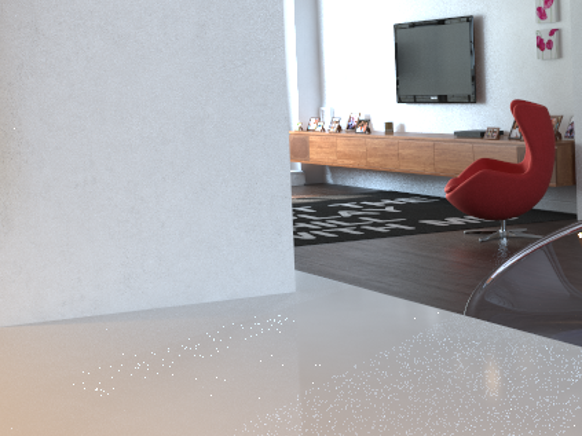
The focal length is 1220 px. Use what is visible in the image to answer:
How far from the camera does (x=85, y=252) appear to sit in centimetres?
217

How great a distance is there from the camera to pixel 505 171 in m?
9.65

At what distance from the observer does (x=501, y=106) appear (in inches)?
447

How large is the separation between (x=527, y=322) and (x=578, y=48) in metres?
7.95

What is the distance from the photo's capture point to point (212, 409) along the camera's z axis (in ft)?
5.13

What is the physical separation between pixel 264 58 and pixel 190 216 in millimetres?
332

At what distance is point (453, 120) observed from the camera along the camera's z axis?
473 inches

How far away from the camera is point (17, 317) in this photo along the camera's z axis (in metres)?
2.12

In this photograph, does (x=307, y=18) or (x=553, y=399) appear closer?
(x=553, y=399)

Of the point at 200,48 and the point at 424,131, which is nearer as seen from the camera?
the point at 200,48

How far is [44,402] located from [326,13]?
1260cm

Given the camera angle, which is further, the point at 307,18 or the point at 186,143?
the point at 307,18

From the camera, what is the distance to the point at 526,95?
1102 centimetres

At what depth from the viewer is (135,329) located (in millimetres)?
2063

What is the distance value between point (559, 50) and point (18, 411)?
954cm

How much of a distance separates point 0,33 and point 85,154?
27cm

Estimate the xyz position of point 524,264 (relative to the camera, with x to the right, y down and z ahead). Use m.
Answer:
(0.44, 0.09, 2.44)

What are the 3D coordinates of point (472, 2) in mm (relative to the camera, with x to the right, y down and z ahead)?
(1680, -2016, 11550)

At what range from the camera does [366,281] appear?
7.58 m

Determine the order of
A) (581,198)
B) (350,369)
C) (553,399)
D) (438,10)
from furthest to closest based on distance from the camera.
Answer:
(438,10), (581,198), (350,369), (553,399)

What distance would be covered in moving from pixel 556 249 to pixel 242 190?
626 millimetres

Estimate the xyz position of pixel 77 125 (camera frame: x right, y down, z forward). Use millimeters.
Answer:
(-379, -163, 2145)

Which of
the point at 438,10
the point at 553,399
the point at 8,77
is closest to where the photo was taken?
the point at 553,399
